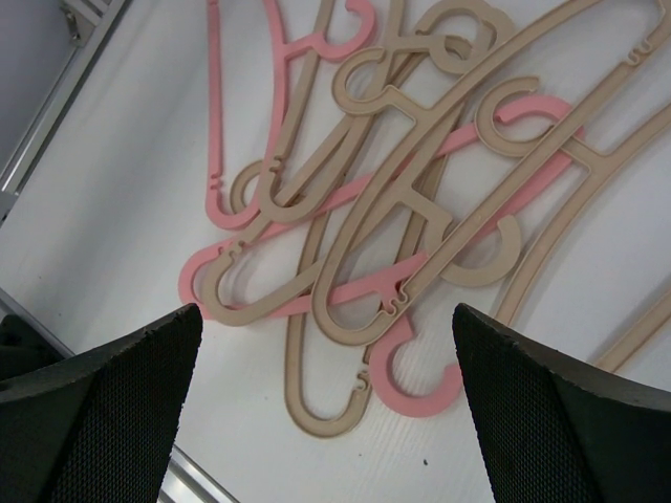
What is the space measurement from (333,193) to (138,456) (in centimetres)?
33.7

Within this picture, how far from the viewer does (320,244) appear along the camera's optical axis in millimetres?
421

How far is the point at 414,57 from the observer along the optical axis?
43.2cm

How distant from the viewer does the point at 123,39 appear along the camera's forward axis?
0.631 meters

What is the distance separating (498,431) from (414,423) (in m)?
0.257

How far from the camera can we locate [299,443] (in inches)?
14.80

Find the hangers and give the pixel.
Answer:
(409,178)

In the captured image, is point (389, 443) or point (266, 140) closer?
point (389, 443)

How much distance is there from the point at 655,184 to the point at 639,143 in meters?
0.037

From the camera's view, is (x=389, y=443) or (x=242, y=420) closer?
(x=389, y=443)

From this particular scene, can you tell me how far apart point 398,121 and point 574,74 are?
6.42 inches

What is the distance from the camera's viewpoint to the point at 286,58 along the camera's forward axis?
49.0 cm

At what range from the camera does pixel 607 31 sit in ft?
1.217

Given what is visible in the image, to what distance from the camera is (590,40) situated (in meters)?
0.374

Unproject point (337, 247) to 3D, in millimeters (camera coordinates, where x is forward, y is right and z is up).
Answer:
(387, 2, 7)

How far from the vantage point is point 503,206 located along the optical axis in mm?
351

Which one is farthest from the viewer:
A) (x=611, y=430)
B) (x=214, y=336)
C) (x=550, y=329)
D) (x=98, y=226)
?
(x=98, y=226)

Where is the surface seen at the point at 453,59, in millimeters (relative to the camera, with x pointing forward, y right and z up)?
(400, 116, 192)
